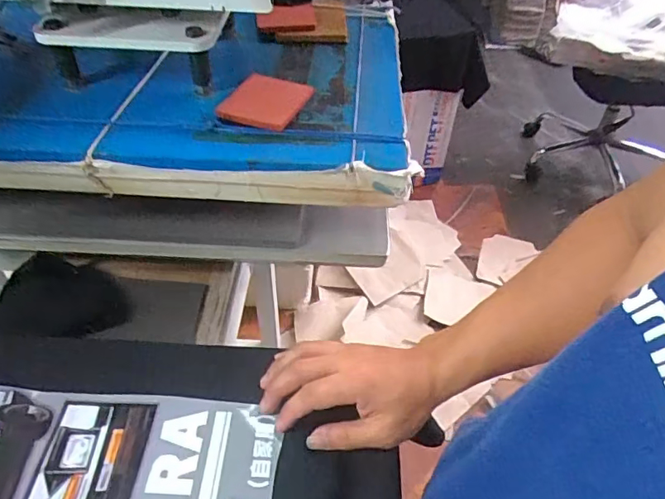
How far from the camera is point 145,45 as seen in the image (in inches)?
20.63

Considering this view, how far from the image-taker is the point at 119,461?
0.404 metres

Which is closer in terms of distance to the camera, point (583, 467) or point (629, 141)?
point (583, 467)

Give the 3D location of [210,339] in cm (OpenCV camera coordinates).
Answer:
(-15.0, 11.1, 62.2)

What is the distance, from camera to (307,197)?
20.45 inches

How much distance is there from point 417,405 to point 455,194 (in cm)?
193.6

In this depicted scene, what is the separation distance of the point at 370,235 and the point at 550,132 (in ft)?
7.693

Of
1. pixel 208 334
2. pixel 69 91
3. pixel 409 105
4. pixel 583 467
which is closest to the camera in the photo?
pixel 583 467

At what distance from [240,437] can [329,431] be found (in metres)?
0.075

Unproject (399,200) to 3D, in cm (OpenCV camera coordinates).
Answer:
(6.8, -5.0, 51.7)

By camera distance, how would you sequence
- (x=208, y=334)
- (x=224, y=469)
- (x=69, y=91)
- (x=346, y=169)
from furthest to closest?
(x=208, y=334) → (x=69, y=91) → (x=346, y=169) → (x=224, y=469)

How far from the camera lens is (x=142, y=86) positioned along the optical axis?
1.795ft

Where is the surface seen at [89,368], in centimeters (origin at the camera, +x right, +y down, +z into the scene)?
(-22.3, 10.9, 46.4)

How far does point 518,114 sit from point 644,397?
277.1cm

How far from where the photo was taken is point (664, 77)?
188.2 centimetres

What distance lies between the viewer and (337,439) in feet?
1.338

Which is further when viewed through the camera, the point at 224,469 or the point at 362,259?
the point at 362,259

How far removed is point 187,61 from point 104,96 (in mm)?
99

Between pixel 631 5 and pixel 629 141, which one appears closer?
pixel 631 5

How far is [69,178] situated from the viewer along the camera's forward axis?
515mm

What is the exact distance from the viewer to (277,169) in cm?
49.6

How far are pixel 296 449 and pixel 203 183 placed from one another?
27.1 centimetres

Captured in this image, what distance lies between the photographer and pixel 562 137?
8.313 feet
